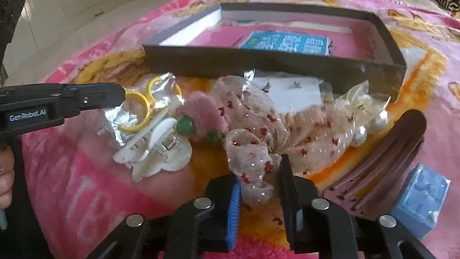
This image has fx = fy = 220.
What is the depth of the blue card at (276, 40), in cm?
32.7
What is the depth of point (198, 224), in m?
0.067
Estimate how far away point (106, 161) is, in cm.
16.1
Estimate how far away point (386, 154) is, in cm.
13.9
